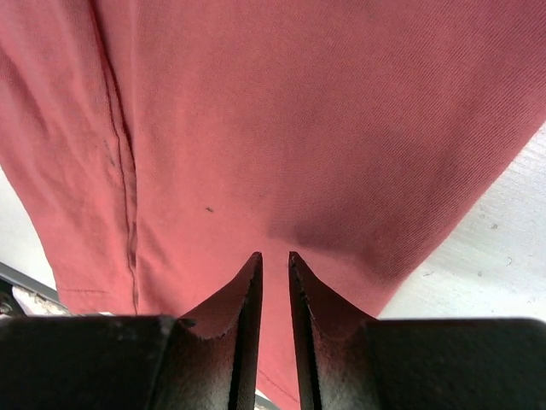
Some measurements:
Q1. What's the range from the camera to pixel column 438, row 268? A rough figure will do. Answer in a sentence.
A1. The photo places pixel column 438, row 268 at a depth of 147 millimeters.

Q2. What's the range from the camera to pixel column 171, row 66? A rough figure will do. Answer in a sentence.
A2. The photo places pixel column 171, row 66 at a depth of 127 millimeters.

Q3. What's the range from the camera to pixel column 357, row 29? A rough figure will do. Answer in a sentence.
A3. The photo places pixel column 357, row 29 at a depth of 99 millimeters.

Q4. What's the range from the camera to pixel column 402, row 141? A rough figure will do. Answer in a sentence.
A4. The photo places pixel column 402, row 141 at a depth of 113 millimeters.

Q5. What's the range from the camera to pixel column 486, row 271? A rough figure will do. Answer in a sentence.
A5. The photo places pixel column 486, row 271 at a depth of 139 millimeters.

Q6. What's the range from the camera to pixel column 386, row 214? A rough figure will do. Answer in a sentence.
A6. The photo places pixel column 386, row 214 at a depth of 131 millimeters.

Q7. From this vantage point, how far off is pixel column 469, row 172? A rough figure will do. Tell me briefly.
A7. The scene depth at pixel column 469, row 172 is 111 millimeters.

